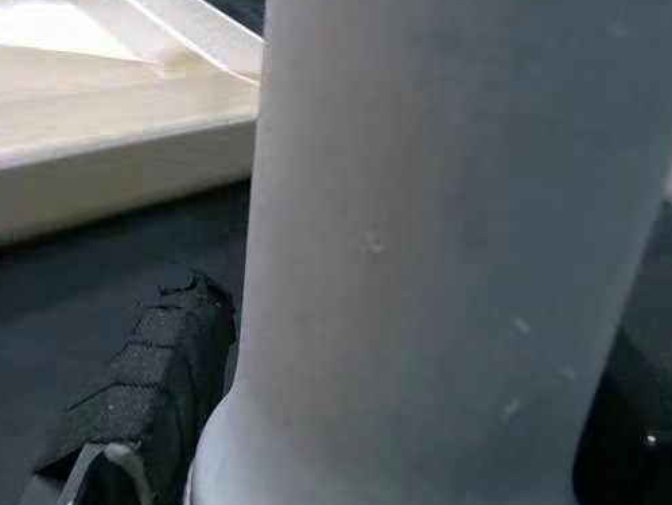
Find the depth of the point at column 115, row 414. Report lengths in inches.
Close to 2.4 inches.
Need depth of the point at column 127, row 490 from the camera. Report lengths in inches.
2.3 inches from the camera.
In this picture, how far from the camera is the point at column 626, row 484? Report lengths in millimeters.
I'd estimate 64 millimeters.
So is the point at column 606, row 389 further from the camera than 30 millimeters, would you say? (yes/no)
Yes
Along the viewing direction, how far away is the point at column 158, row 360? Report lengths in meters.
I'd estimate 0.069 meters.
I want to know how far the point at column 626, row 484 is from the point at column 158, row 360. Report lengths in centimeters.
I get 5.8 centimeters.
